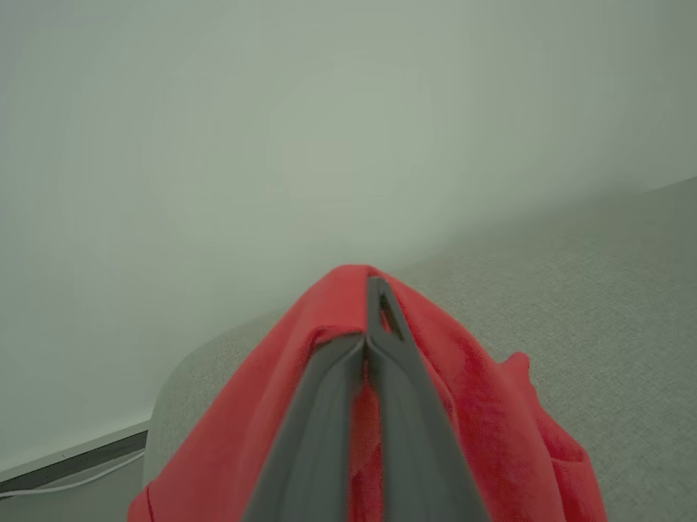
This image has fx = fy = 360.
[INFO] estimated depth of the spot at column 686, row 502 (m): 0.185
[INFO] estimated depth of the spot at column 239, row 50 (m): 0.289
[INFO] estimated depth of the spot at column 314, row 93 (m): 0.325
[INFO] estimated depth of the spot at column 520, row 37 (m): 0.349
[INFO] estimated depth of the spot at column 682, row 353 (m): 0.259
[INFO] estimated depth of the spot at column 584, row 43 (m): 0.373
